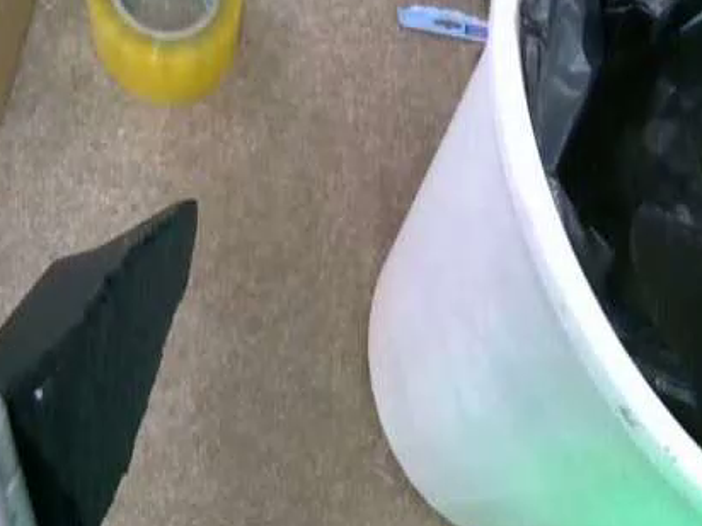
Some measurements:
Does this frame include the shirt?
No
The trash bin at (506, 373) is how far from the camera? Round it.
About 9 inches
